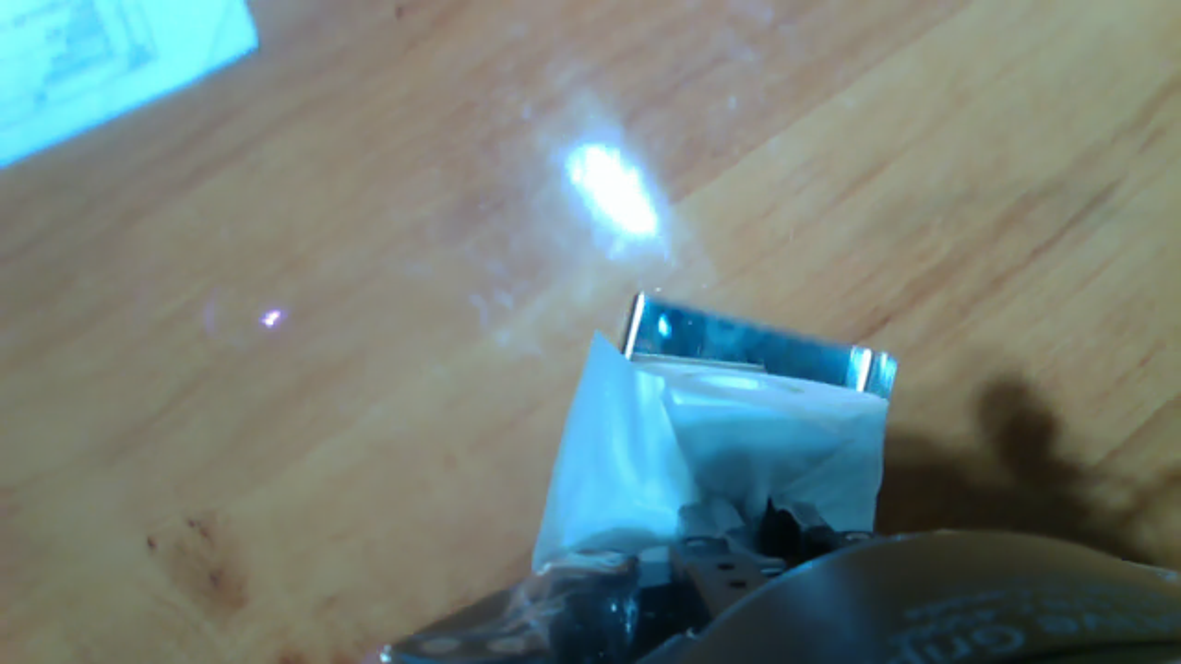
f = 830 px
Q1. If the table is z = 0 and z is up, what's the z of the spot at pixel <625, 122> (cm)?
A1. 0.0cm

